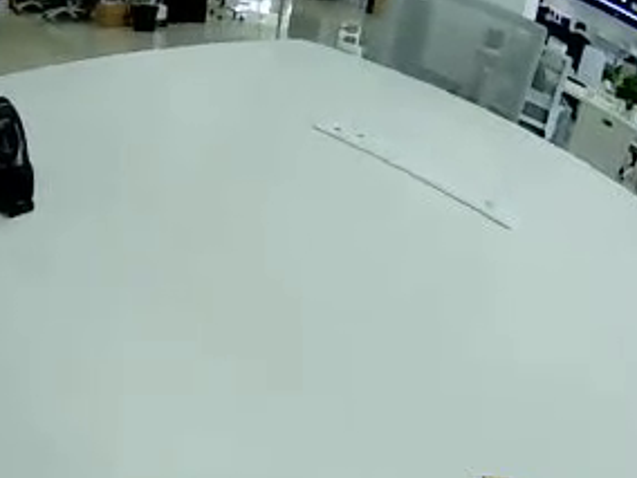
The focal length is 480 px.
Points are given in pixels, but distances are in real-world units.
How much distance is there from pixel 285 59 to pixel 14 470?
40.33 inches

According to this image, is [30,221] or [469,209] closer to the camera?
[30,221]

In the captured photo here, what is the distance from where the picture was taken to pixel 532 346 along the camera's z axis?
39.0cm

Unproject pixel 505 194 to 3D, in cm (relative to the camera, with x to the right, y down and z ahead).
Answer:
(28.5, -6.7, 67.4)

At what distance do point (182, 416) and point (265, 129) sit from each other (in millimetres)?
462

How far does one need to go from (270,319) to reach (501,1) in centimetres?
514.6

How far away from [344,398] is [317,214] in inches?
8.65

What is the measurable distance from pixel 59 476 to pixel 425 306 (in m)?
0.303

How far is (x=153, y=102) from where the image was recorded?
2.095 feet

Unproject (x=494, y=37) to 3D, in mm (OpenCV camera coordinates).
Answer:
(488, -510, 1104)

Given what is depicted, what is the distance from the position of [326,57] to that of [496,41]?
45.7cm

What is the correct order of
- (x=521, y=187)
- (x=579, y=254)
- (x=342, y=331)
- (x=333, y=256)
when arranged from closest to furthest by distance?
1. (x=342, y=331)
2. (x=333, y=256)
3. (x=579, y=254)
4. (x=521, y=187)

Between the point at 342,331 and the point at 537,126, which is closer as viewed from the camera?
the point at 342,331

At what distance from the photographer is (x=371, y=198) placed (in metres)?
0.532

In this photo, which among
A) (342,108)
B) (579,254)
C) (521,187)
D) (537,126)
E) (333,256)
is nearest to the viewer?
(333,256)

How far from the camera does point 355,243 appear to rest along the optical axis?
17.45 inches

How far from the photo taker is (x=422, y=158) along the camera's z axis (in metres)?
0.693

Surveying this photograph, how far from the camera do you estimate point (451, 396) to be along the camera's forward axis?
0.316 metres

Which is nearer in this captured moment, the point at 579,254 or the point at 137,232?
the point at 137,232

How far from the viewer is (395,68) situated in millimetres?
1268

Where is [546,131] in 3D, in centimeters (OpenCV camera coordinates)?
(147.7, -66.5, 271.6)

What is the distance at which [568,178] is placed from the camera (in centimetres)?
87.5

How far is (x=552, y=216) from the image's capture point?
665mm
